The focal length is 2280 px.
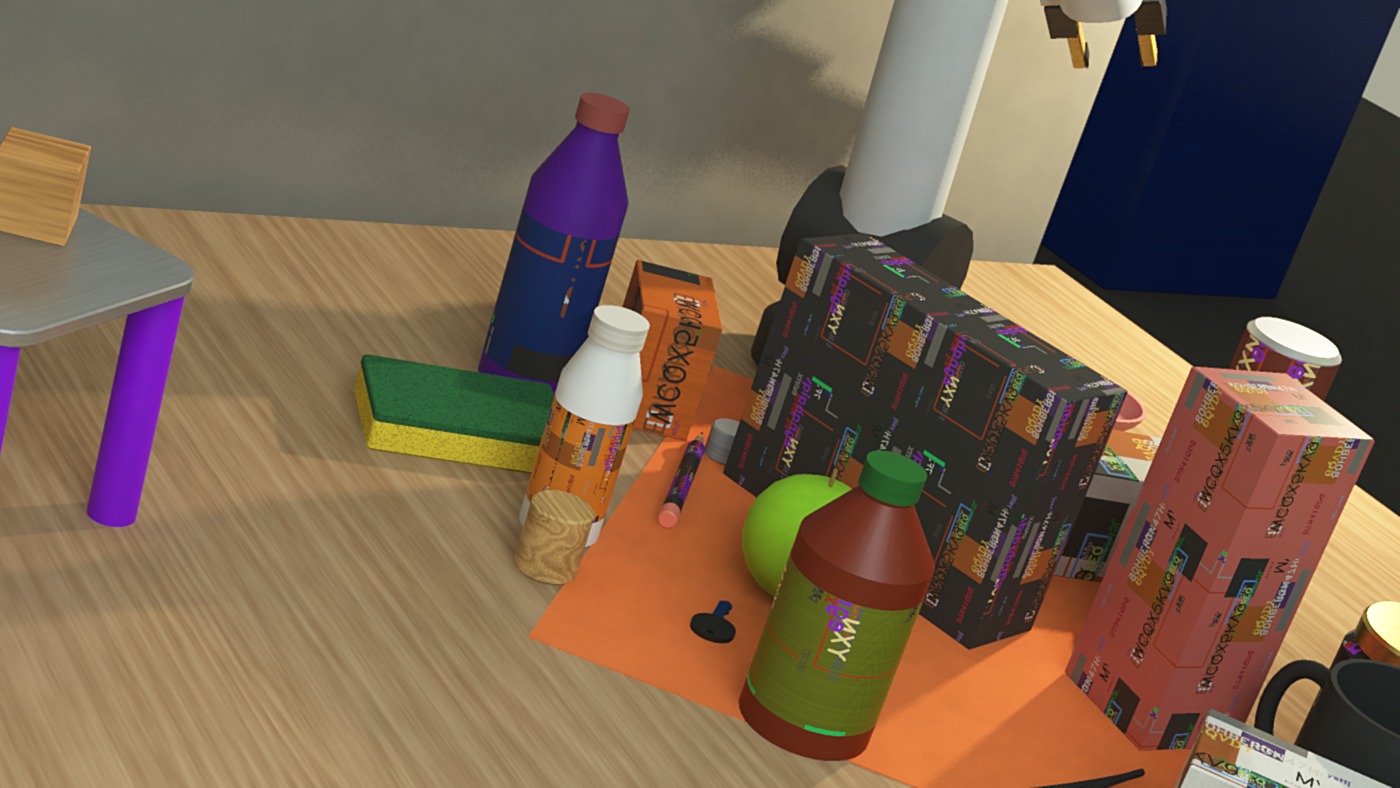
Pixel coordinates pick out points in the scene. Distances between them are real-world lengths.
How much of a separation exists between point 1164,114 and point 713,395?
9.483ft

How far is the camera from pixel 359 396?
130.3 centimetres

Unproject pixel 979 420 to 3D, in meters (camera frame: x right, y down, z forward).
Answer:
(0.151, 0.014, 1.234)

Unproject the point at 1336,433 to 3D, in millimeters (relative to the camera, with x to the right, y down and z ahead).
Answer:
(323, 20, 1160)

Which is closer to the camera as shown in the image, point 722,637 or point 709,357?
point 722,637

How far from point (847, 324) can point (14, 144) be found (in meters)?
0.47

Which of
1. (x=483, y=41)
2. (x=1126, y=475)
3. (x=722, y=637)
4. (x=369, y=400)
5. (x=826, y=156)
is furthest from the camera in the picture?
(x=826, y=156)

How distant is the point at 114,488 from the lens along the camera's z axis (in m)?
1.10

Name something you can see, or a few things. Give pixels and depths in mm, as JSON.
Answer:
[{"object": "key", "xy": [714, 624], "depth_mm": 1192}, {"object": "box", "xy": [1215, 554], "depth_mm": 1167}]

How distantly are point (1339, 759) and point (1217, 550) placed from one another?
0.403ft

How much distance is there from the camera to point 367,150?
1.58 metres

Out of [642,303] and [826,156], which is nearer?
[642,303]

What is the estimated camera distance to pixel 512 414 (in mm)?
1301

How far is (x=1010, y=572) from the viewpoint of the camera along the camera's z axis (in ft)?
4.08

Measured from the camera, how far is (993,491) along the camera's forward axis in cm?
123.2

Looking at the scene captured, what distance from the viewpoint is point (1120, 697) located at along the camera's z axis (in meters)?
1.22

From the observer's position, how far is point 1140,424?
1.65m

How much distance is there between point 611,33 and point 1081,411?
1.870 feet
